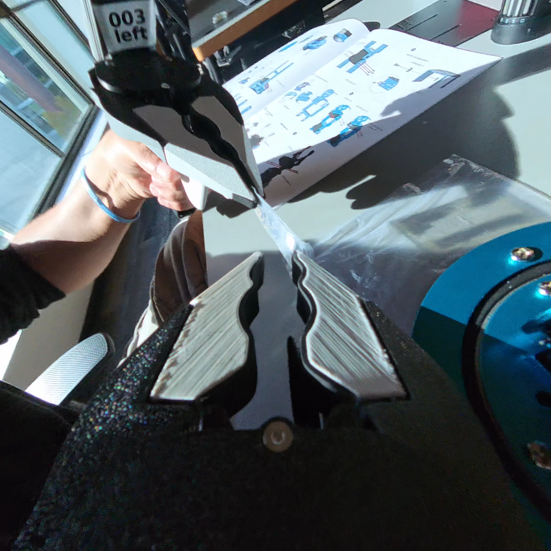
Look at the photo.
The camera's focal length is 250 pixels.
* **the surface at (49, 414) range from camera (cm):** 30
* **the open booklet @ (362, 88)/the surface at (152, 236) closer to camera:** open booklet @ (362, 88)
* **closer one (the surface at (176, 66), the surface at (244, 458)):** surface at (244, 458)
* **the surface at (414, 230) camera depth (cm):** 19
* **the surface at (368, 53) distance to camera (cm):** 34
* **distance from the surface at (434, 24) to the open booklet @ (362, 88) (cm):** 14
